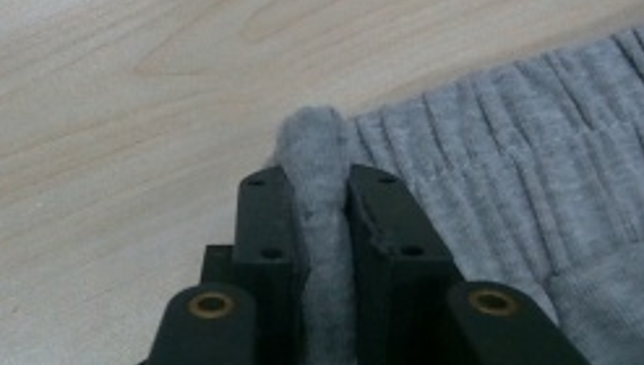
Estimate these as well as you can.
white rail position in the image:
White rail not visible
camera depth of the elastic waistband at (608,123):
4.8 in
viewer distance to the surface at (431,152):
4.4 in
